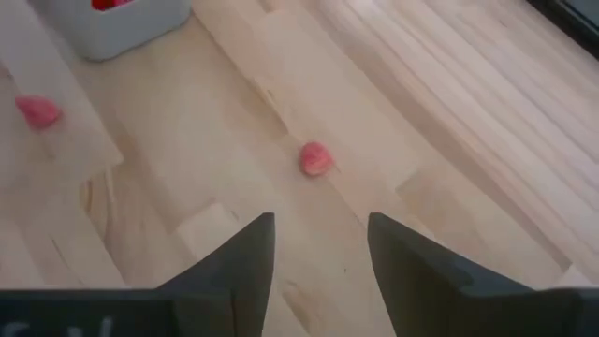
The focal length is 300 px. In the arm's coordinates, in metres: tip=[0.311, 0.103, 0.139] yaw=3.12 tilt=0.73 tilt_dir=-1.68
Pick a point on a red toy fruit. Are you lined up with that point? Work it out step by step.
Red toy fruit: at (316, 163)
Spot straight below the gripper: (297, 258)
Error right in the image ≈ 0.016 m
Error up in the image ≈ 0.080 m
Image right, in the arm's axes = (cos(yaw), sin(yaw)) = (cos(3.12), sin(3.12)) = (-1.000, 0.022)
Image up, in the arm's axes = (-sin(yaw), cos(yaw)) = (-0.022, -1.000)
Move = error right · image right + error up · image up = 0.016 · (-1.000, 0.022) + 0.080 · (-0.022, -1.000) = (-0.018, -0.080) m
New position = tip + move = (0.311, 0.103) + (-0.018, -0.080) = (0.293, 0.023) m
Distance to move = √((-0.018)² + (-0.080)²) = 0.082 m
Lined up (within 0.02 m)? 0.082 ≥ 0.02, so no
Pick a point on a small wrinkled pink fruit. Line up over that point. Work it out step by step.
Small wrinkled pink fruit: at (38, 108)
Spot straight below the gripper: (297, 258)
Error right in the image ≈ -0.230 m
Error up in the image ≈ 0.124 m
Image right, in the arm's axes = (cos(yaw), sin(yaw)) = (cos(3.12), sin(3.12)) = (-1.000, 0.022)
Image up, in the arm's axes = (-sin(yaw), cos(yaw)) = (-0.022, -1.000)
Move = error right · image right + error up · image up = -0.230 · (-1.000, 0.022) + 0.124 · (-0.022, -1.000) = (0.227, -0.129) m
New position = tip + move = (0.311, 0.103) + (0.227, -0.129) = (0.538, -0.026) m
Distance to move = √(0.227² + (-0.129)²) = 0.261 m
Already lined up (within 0.02 m)? 0.261 ≥ 0.02, so no
